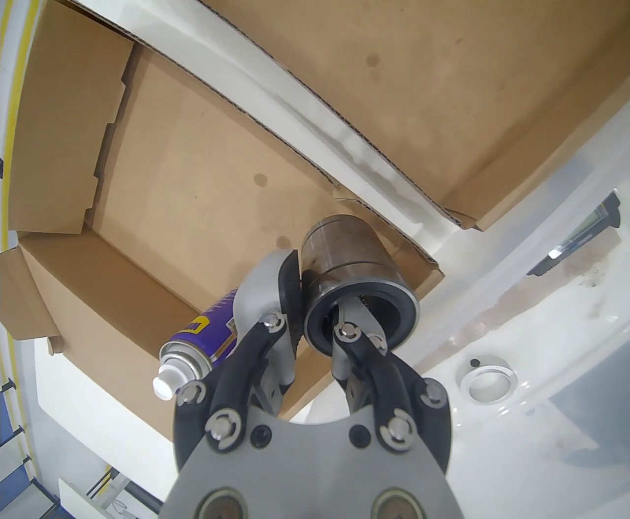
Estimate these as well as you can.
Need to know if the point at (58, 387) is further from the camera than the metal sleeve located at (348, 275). yes
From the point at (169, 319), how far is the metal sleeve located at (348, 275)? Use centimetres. 22.2
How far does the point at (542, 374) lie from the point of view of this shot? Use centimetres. 20.3
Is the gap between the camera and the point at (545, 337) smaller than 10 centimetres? no
